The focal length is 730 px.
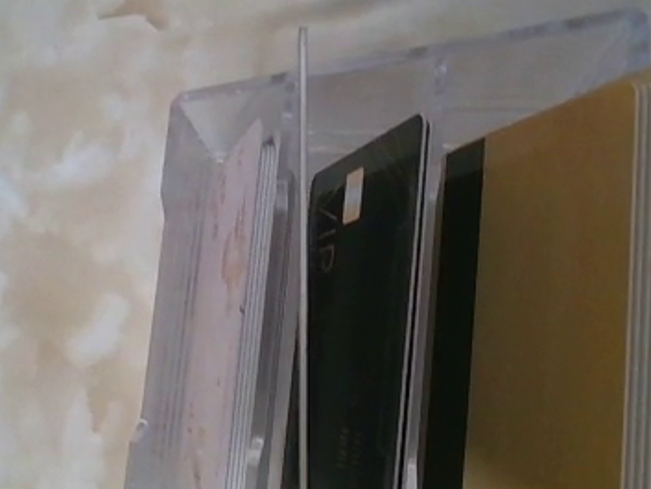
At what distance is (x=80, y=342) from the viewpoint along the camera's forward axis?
22.1cm

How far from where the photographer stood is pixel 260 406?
0.142 meters

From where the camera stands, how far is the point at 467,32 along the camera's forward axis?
194 millimetres

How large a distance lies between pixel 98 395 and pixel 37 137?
9.2 centimetres

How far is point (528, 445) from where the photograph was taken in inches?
4.42

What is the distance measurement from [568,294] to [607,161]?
2.0 centimetres

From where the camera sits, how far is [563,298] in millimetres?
111

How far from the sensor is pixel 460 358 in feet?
0.424

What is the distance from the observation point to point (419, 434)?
12.8 cm

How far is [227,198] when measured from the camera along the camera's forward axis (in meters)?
0.165

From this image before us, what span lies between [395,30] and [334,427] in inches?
4.59

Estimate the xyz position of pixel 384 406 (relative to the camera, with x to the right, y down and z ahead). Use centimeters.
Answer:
(1.0, 2.8, 12.3)

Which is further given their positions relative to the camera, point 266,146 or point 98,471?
point 98,471

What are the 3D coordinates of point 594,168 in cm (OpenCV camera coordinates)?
(4.0, -1.1, 11.1)

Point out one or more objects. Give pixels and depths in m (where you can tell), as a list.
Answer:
- thin card [303, 257]
- clear tray [192, 443]
- black card [364, 333]: 0.132 m

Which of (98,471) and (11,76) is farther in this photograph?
(11,76)

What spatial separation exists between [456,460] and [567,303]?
0.112ft

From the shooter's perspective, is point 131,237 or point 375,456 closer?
point 375,456
